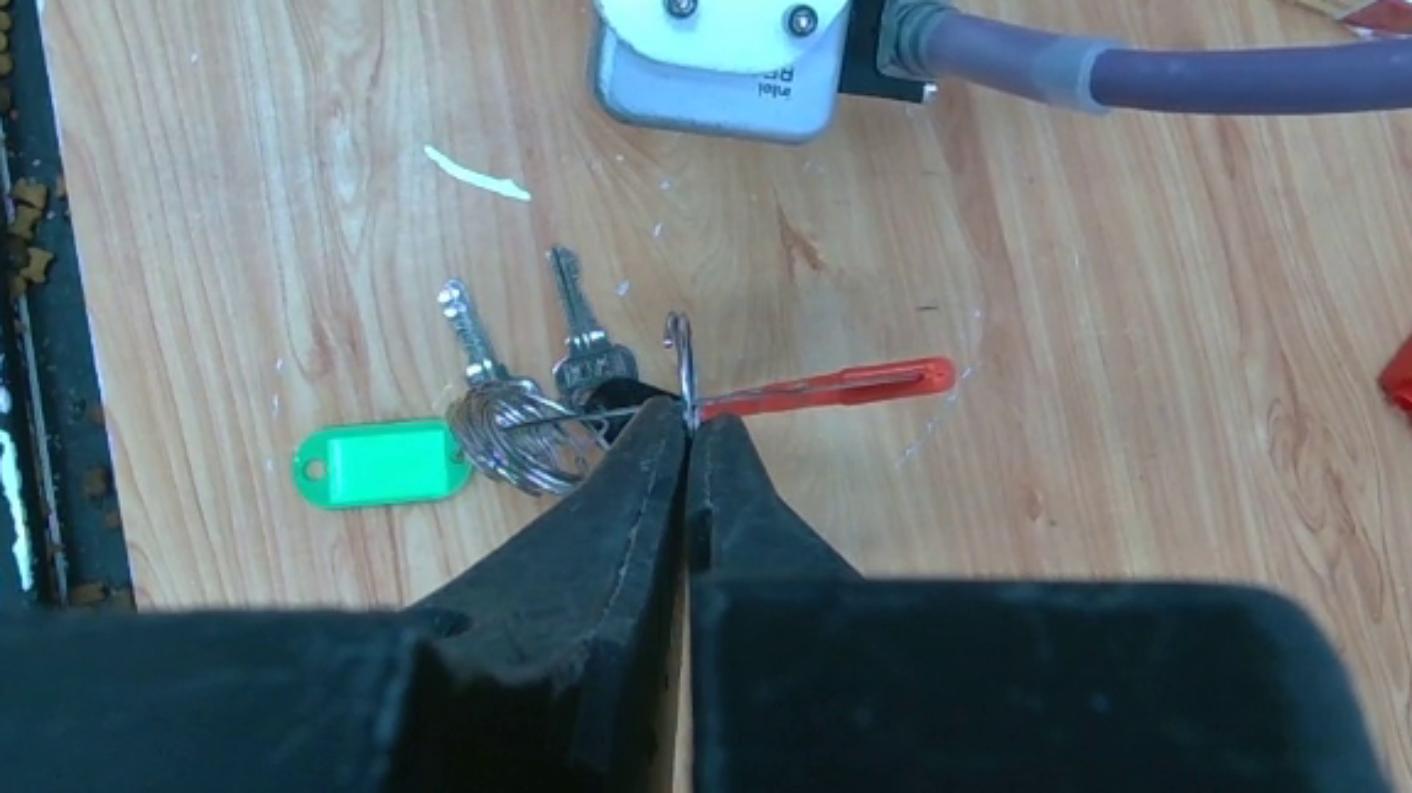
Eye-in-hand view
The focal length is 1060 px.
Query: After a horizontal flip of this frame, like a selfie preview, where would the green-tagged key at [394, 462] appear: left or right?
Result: Right.
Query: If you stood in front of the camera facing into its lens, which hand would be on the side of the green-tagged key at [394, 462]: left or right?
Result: Right.
